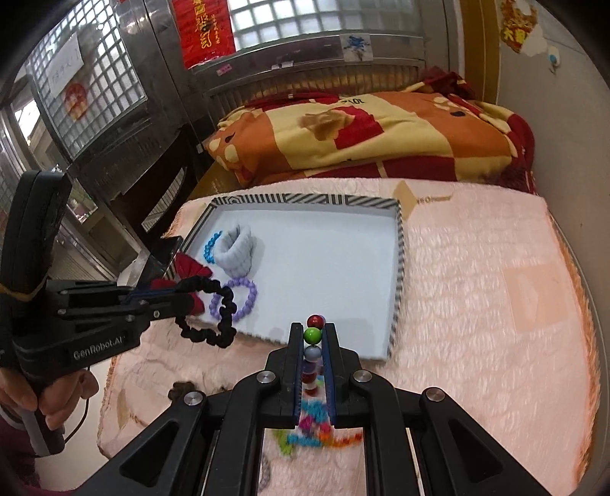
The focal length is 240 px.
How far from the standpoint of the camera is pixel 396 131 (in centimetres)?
31.7

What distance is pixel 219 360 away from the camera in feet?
0.860

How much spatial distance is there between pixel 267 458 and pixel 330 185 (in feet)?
1.293

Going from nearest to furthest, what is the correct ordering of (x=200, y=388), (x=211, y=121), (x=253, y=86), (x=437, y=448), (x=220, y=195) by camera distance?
(x=437, y=448) < (x=200, y=388) < (x=220, y=195) < (x=253, y=86) < (x=211, y=121)

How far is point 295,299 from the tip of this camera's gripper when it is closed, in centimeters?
16.3

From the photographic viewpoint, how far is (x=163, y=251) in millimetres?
392

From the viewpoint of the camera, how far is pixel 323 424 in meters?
0.197

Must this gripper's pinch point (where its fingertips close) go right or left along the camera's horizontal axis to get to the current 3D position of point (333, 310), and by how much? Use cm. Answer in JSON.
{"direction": "right", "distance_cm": 2.9}

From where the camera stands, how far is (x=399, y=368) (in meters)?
0.221

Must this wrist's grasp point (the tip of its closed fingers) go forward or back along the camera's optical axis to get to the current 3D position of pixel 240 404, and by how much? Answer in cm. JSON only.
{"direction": "back", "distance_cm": 6.6}

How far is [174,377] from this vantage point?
25.6cm

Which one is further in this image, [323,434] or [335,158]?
[335,158]

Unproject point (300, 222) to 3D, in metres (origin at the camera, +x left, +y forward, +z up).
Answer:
(0.010, 0.366, 0.076)

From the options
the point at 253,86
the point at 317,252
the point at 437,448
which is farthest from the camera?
the point at 253,86

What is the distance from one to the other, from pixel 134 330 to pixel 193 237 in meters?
0.289

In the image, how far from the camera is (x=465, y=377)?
19.6cm

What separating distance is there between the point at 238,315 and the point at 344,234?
185 millimetres

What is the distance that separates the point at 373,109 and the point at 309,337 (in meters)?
0.445

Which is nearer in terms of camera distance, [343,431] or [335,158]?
[343,431]

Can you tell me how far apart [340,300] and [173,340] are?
0.242 metres

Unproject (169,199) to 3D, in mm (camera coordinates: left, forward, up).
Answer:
(388, 560, 200)

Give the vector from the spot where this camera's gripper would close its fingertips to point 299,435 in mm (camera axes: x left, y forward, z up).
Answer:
(9, 68, -132)

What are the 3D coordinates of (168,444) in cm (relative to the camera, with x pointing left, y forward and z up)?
(4.2, 4.7, -5.3)

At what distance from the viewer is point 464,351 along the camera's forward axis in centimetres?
21.3

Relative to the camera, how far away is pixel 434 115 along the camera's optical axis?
0.308 m

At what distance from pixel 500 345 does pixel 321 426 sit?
0.229 meters

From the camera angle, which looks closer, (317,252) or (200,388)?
(200,388)
